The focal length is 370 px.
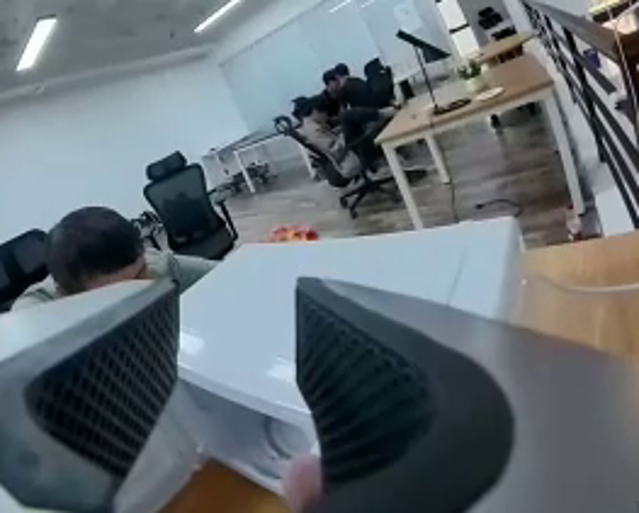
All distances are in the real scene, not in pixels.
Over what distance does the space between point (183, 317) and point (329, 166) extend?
2.626 m

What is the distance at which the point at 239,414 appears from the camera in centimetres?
60.7

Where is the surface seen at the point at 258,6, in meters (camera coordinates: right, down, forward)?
(-0.888, -4.041, 4.984)

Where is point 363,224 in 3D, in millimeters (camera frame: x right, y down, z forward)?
(342, -238, 2960)

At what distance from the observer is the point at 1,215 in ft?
11.979

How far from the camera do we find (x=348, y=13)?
4573mm

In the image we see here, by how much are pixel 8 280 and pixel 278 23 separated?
218.79 inches

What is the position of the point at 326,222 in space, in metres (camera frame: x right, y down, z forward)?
(0.067, -0.292, 3.300)

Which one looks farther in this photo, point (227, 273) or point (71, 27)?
point (71, 27)

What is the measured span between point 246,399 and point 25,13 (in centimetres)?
511.8

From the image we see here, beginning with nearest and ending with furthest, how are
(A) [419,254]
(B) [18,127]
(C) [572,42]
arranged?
(A) [419,254], (C) [572,42], (B) [18,127]

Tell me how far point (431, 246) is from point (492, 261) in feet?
0.261

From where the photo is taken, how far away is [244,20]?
5198 millimetres

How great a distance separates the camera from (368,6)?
4.415 meters

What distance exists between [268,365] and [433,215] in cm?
246.5

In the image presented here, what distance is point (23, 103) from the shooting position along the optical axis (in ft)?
11.854

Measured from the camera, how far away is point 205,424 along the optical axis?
1.926ft

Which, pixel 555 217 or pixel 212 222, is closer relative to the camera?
pixel 555 217

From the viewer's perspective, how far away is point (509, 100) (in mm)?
1658

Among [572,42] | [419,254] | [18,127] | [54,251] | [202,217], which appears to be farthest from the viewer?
[18,127]

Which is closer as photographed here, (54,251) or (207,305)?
(207,305)

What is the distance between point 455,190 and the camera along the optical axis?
2.821m

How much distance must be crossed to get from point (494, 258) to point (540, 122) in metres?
3.551
